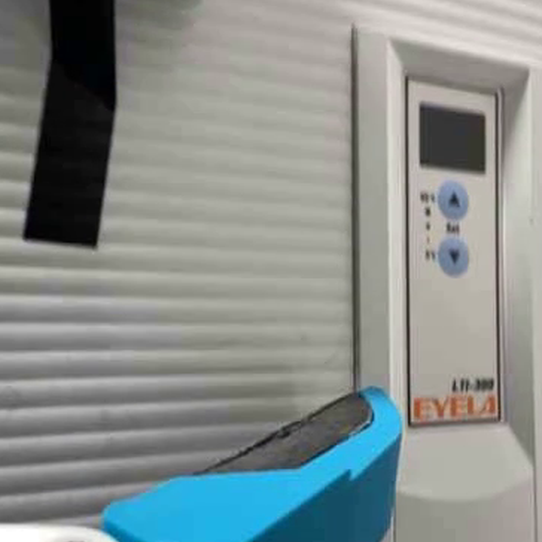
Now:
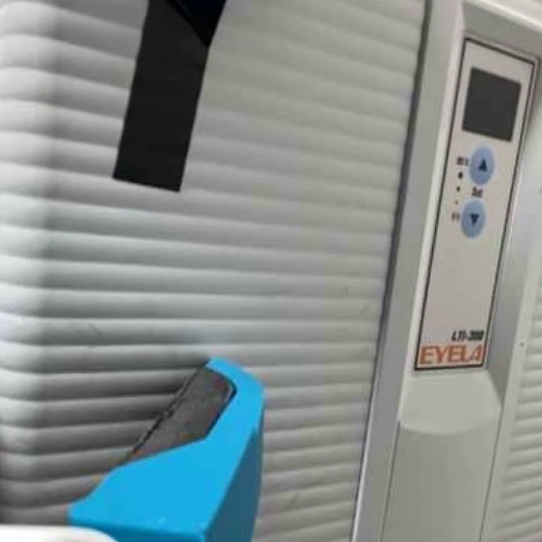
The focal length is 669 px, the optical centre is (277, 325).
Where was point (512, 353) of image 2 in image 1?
[535, 403]
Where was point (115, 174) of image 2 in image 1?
[25, 236]
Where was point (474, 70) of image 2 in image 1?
[423, 106]
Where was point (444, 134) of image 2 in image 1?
[397, 171]
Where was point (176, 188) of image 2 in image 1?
[93, 245]
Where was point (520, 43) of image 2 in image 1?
[475, 75]
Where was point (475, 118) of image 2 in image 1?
[435, 153]
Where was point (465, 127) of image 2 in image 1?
[423, 163]
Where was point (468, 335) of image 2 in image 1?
[473, 385]
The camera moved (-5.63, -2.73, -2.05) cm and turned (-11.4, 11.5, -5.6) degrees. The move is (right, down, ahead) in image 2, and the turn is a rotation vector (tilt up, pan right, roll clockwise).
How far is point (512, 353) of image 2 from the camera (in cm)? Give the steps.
In image 1: (535, 403)
Lens distortion: small
Without the rotation = (535, 403) rotated by (11.4, -11.5, 5.6) degrees = (387, 286)
Shift in x = 387 - 512 = -125 px
Pixels from centre = 387 - 277 = 110 px
Depth = (focal length · move right - pixels from centre · move ahead) / shift = (669 · (-5.63) - 110 · (-2.05)) / (-125) = (-3766.47 - (-225.5)) / (-125) = -3540.97 / (-125) = 28.3 cm
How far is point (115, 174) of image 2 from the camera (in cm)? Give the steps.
In image 1: (25, 236)
Lens distortion: small
Without the rotation = (25, 236) rotated by (11.4, -11.5, 5.6) degrees = (-144, 41)
Shift in x = -144 - 115 = -259 px
Pixels from centre = -144 - 277 = -421 px
Depth = (focal length · move right - pixels from centre · move ahead) / shift = (669 · (-5.63) - (-421) · (-2.05)) / (-259) = (-3766.47 - 863.05) / (-259) = -4629.52 / (-259) = 17.9 cm
